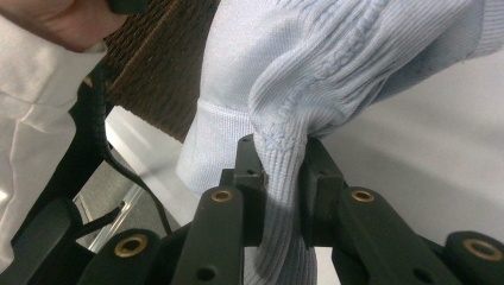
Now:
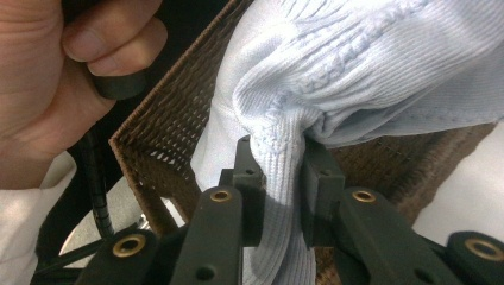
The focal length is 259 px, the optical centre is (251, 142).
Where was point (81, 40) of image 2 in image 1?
out of view
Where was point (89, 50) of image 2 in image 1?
out of view
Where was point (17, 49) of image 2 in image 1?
out of view
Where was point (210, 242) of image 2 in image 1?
on the gripper
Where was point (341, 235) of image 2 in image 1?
on the gripper
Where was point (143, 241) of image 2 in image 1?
on the gripper
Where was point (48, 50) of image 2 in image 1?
out of view
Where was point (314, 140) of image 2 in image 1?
on the gripper
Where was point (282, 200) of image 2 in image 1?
moved
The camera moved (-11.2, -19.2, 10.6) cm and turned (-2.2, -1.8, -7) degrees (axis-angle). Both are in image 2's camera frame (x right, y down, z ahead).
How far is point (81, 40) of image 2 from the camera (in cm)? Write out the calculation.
In image 1: out of view, so can't triangulate
Depth ≈ 9.4 cm
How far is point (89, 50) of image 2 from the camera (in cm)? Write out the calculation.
In image 1: out of view, so can't triangulate
Depth ≈ 9.7 cm
